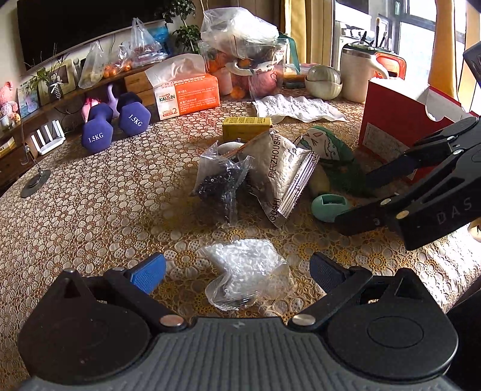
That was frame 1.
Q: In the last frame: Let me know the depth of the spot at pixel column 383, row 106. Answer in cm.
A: 23.9 centimetres
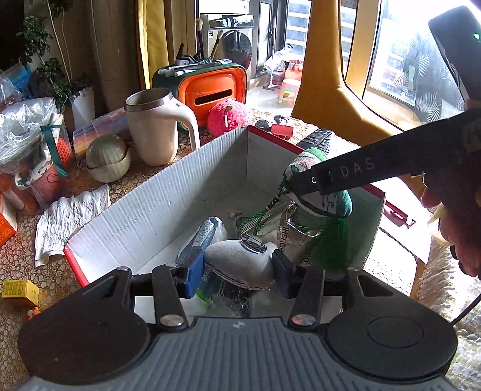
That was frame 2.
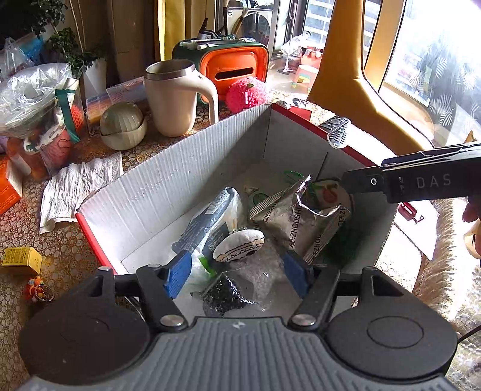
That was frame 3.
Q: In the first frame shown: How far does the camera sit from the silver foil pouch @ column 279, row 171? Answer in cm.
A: 20.8 centimetres
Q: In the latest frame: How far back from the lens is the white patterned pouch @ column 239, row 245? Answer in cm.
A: 20.9 centimetres
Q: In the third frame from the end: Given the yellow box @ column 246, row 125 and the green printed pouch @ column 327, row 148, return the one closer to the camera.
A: The green printed pouch
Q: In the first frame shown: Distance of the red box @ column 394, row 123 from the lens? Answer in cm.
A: 23.3 centimetres
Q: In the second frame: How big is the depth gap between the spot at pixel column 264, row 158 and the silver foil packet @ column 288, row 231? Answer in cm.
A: 9.7 centimetres
